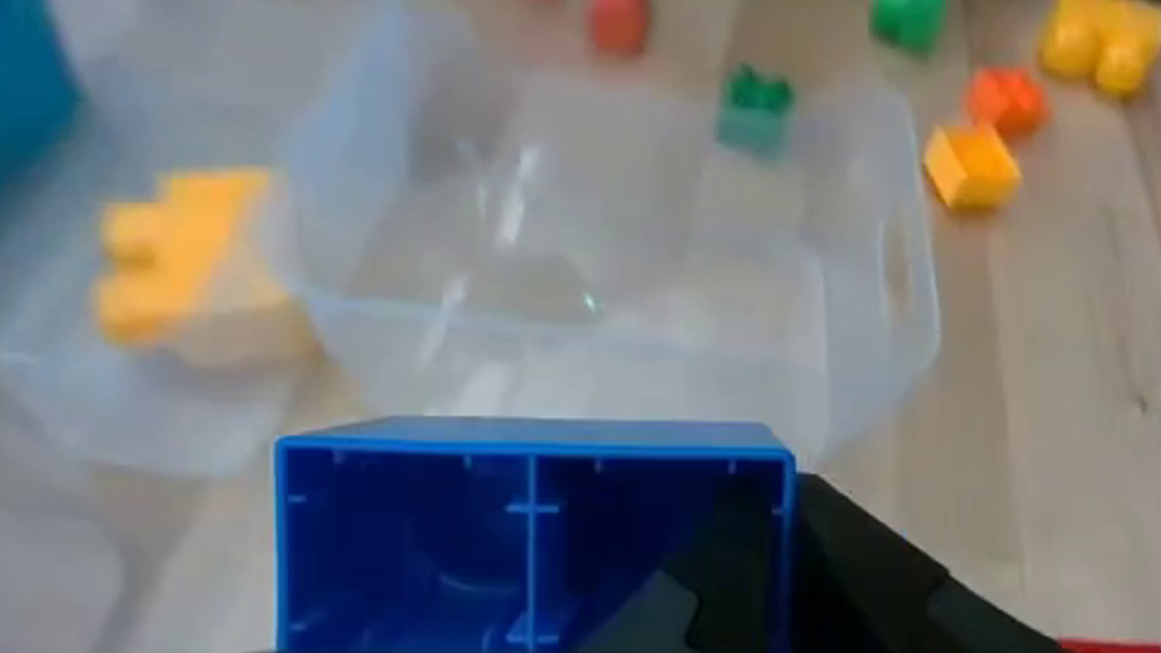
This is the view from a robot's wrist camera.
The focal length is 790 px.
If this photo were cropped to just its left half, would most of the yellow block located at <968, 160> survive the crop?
no
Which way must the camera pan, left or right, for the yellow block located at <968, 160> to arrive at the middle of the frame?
right
